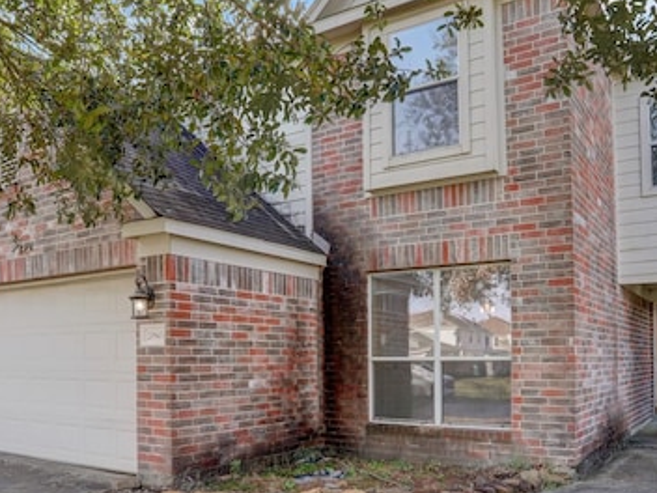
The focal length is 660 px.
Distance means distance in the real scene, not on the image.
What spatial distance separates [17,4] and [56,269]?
10.7 feet

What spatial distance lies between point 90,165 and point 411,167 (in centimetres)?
408

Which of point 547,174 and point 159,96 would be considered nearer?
point 159,96

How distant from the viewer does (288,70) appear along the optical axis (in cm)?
414

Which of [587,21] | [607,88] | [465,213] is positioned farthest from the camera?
[607,88]

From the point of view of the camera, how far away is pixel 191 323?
665 centimetres

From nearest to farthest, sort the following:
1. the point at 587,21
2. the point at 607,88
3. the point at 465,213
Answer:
the point at 587,21 → the point at 465,213 → the point at 607,88

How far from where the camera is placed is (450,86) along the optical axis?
7715mm

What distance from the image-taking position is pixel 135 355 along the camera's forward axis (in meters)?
7.11

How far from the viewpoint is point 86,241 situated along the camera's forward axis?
7513 mm

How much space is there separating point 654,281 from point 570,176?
3103 millimetres

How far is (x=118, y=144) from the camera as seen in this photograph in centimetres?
467

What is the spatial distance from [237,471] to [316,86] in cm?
438

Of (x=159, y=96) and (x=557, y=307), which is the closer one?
(x=159, y=96)

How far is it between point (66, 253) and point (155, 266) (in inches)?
67.9

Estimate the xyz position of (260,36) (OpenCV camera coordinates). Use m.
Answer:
(-0.43, -1.34, 4.32)

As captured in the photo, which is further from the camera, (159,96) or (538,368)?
(538,368)

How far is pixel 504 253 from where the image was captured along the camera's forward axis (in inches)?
285

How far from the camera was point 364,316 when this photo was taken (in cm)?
816

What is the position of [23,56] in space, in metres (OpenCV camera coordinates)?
(-2.44, -1.51, 5.49)

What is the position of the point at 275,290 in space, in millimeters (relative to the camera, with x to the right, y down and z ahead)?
(-615, 518, 7762)

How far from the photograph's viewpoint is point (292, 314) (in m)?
7.98

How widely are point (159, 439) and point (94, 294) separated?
7.05 ft
